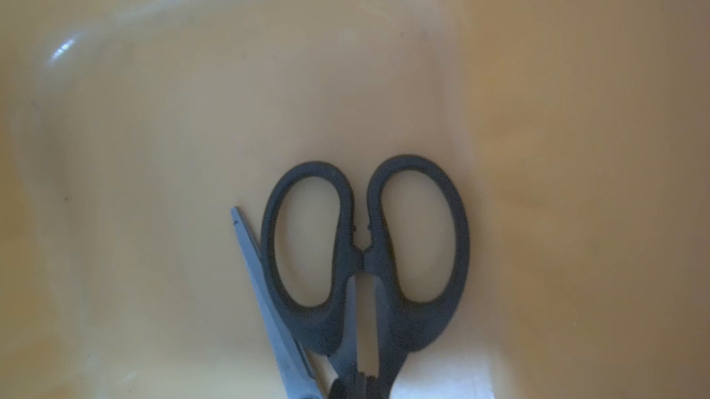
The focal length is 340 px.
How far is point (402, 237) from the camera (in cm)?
10.1
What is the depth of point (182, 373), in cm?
11.1
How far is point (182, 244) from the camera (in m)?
0.106
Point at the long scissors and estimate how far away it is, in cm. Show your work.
Position in the image: (410, 323)
Endpoints: (263, 316), (469, 252)
Size in the image = √((469 - 263)² + (316 - 252)²) = 216 px
Physical size ≈ 6.5 cm
Distance from the camera = focal length · physical size / size in the image = 340 · 6.5 / 216 = 10.2 cm
